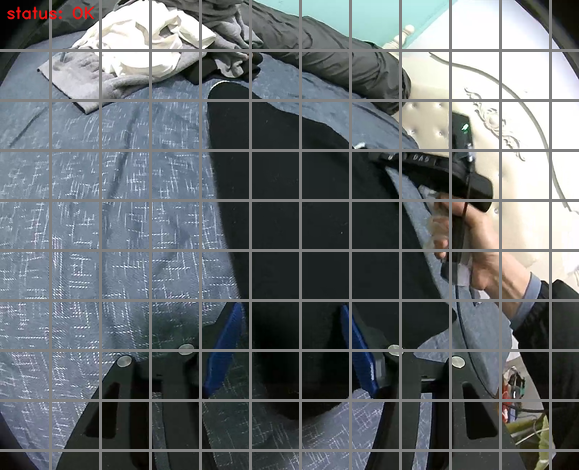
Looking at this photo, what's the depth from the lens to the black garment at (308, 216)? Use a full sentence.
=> The camera is separated from the black garment at (308, 216) by 6.9 inches.
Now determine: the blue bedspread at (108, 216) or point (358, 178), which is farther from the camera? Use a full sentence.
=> Ranking the blue bedspread at (108, 216) and point (358, 178) by depth, the farther comes out as point (358, 178).
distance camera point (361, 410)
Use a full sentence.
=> The image puts point (361, 410) at a depth of 5.9 inches.
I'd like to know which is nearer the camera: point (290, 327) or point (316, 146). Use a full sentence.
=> Point (290, 327) and point (316, 146) differ in depth, and the closer of them is point (290, 327).
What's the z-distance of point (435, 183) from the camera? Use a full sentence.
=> The estimated depth of point (435, 183) from the camera is 8.8 inches.
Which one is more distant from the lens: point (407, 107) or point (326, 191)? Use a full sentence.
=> Ranking point (407, 107) and point (326, 191) by depth, the farther comes out as point (407, 107).
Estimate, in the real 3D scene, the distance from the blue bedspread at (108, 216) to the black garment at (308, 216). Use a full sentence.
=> The black garment at (308, 216) lies at a distance from the blue bedspread at (108, 216) of about 6.0 inches.
